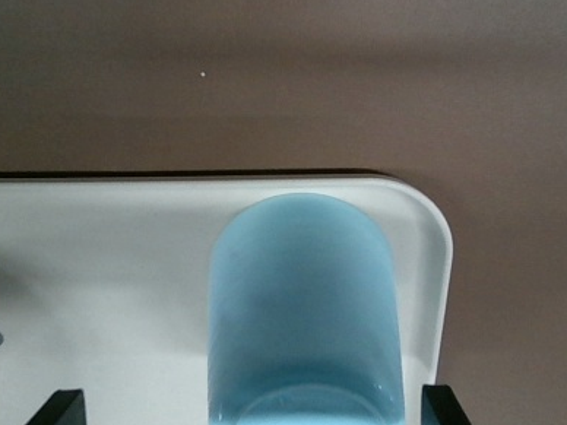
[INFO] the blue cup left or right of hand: right
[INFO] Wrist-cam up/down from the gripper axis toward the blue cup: up
